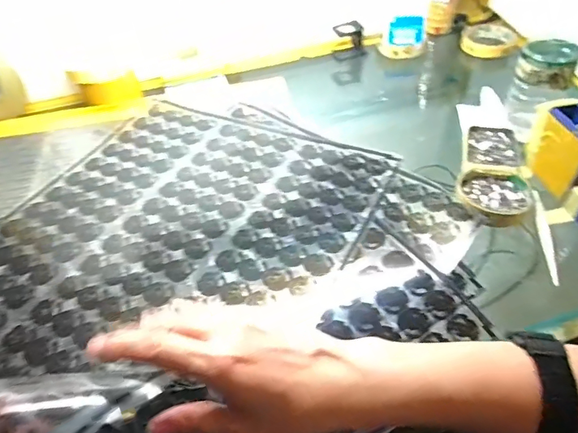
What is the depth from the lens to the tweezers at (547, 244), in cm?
47.8
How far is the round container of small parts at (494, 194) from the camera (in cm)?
51.0
